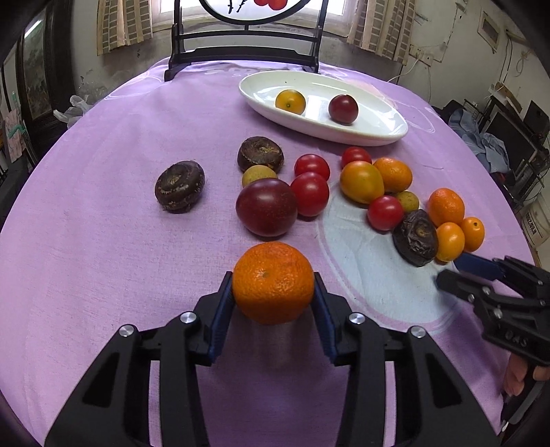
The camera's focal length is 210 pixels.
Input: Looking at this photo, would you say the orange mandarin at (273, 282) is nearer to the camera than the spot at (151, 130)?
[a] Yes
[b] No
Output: a
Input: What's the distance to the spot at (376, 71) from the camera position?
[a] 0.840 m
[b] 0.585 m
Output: a
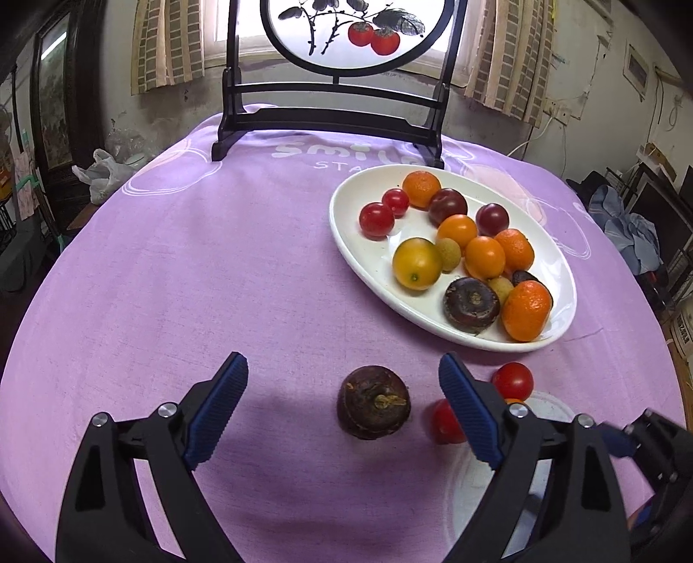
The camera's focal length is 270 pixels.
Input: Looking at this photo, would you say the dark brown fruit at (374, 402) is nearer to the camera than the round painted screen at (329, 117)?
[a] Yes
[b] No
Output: a
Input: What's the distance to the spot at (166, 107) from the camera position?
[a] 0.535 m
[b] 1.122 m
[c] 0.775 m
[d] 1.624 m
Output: c
